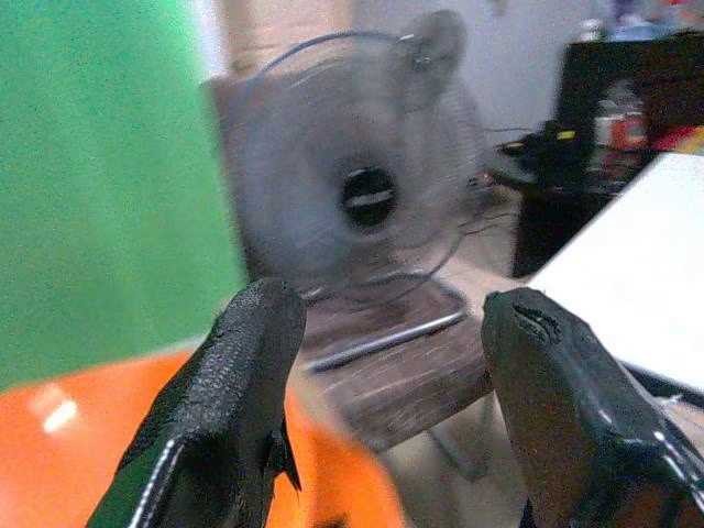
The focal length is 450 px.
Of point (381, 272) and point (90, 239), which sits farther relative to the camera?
point (381, 272)

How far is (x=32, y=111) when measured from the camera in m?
0.280

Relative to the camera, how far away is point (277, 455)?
0.080 m

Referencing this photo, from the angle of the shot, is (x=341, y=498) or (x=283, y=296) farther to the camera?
(x=341, y=498)

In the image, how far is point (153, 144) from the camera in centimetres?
31.8

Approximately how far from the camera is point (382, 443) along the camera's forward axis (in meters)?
0.751

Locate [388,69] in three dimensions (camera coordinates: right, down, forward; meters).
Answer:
(0.046, -0.289, 0.668)

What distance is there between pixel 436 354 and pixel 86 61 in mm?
649

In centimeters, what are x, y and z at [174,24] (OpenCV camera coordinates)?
(-12.1, -15.8, 29.5)

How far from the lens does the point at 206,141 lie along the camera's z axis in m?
0.334

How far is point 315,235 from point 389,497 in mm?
528

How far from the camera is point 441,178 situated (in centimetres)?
74.8

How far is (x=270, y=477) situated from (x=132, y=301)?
0.325 metres

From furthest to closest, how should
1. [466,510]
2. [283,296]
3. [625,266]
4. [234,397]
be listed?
[466,510]
[625,266]
[283,296]
[234,397]

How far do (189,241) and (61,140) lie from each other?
109 millimetres

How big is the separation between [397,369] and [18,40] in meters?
0.636

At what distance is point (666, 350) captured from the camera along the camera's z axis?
35.5cm

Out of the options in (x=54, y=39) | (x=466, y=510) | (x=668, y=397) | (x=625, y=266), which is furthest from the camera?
(x=466, y=510)

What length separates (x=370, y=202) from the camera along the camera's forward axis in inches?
27.46

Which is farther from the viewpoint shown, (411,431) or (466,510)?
(466,510)

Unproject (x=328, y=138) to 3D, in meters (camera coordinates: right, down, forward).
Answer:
(-0.043, -0.186, 0.664)

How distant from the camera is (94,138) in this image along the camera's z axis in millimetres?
300

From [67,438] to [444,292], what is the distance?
736 mm
